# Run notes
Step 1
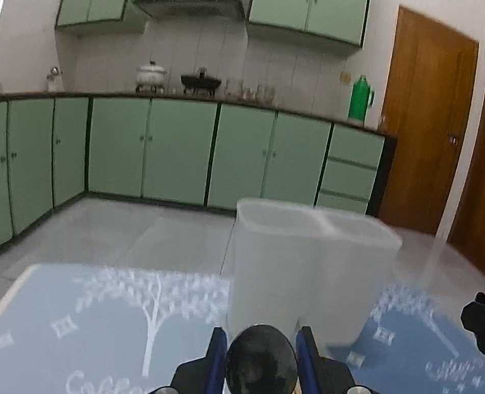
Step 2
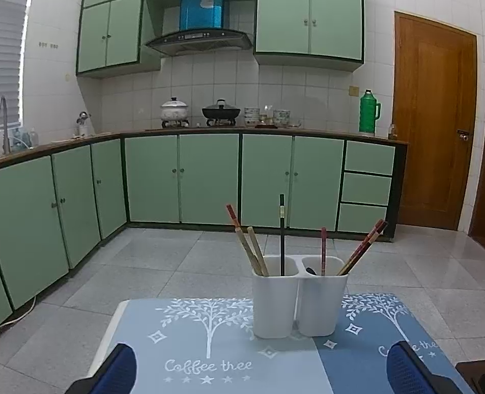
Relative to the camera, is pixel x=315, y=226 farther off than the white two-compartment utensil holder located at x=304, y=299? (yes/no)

yes

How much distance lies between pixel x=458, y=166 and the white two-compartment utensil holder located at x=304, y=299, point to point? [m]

2.87

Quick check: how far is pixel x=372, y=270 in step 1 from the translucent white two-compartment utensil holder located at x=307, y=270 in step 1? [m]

0.06

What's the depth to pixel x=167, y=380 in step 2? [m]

0.38

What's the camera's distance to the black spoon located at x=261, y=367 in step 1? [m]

0.10

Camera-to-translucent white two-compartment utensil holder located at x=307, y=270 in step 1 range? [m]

0.25

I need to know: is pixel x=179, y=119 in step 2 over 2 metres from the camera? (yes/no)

yes

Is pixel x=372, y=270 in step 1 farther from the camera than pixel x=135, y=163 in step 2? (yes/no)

no

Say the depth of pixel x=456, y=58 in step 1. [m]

2.18

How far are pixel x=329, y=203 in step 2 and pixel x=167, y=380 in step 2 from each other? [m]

2.00

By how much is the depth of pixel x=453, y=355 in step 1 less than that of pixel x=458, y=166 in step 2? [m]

2.21

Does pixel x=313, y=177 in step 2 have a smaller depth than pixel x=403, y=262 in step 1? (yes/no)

no

